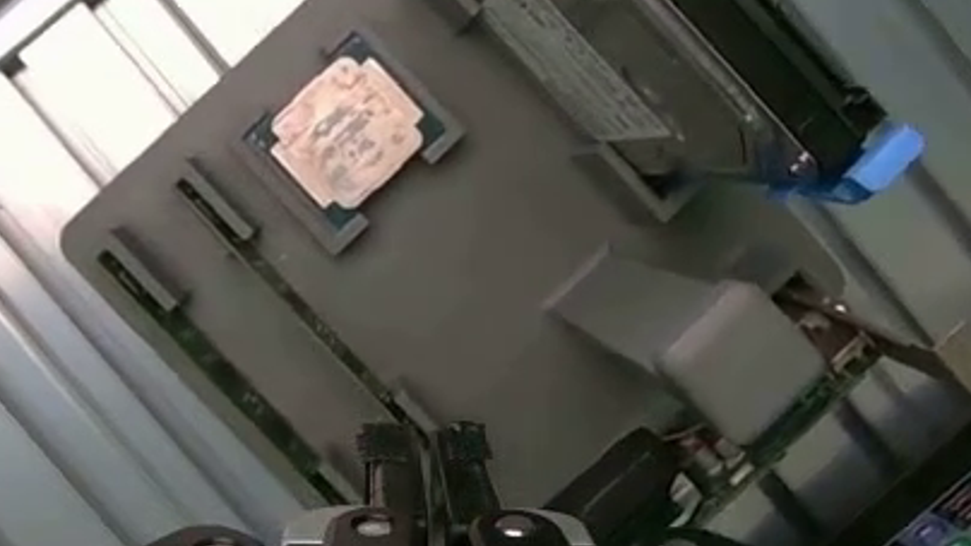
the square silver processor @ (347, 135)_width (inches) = 1.9
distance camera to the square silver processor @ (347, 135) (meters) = 0.333
